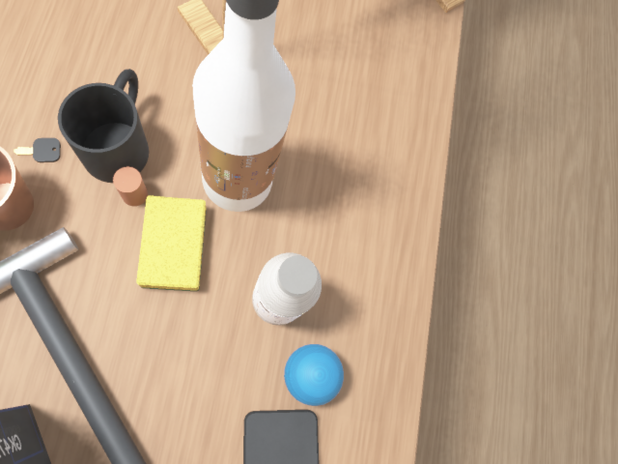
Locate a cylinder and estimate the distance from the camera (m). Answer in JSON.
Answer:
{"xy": [130, 186], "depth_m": 0.488}

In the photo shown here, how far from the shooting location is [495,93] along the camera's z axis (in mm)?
1389

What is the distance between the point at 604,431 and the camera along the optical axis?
3.927 feet

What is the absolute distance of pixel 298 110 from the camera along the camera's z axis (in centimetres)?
58.7

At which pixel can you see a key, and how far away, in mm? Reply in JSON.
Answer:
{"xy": [42, 150], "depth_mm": 523}

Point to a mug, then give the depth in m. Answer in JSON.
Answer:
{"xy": [105, 127], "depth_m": 0.540}

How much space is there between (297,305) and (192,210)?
6.48 inches

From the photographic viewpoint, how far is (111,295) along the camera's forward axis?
1.645ft

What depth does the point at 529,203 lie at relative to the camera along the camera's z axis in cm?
131.9

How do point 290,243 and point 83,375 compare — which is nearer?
point 83,375

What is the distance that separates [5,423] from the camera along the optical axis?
399 mm

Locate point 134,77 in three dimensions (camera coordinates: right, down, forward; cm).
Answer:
(-17.6, -15.5, 50.9)

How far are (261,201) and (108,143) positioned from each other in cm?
17.4

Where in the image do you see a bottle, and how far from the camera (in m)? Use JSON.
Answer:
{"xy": [286, 288], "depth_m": 0.387}

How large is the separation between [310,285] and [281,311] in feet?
0.155

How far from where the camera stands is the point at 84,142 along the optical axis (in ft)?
1.745

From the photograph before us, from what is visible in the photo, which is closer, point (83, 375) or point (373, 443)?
point (83, 375)

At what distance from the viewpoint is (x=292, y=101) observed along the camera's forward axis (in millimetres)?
377

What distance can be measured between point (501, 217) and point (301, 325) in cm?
92.2

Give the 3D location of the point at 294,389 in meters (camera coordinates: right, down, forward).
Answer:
(-0.014, 0.143, 0.467)
